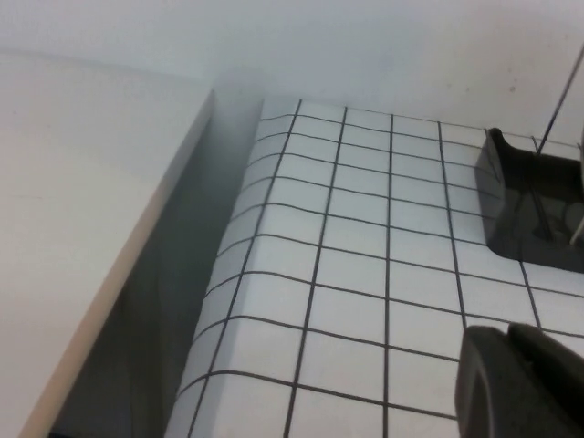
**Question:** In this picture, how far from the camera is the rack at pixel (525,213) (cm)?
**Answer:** 48.3 centimeters

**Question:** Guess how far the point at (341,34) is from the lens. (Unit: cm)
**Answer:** 54.5 centimeters

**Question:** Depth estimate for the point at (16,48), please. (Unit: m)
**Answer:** 0.593 meters

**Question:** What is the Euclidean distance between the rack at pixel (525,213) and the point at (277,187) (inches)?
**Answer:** 8.6 inches

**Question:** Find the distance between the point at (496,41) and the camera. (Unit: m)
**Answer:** 0.532 meters

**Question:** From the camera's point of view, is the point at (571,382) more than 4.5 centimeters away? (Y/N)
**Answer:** Y

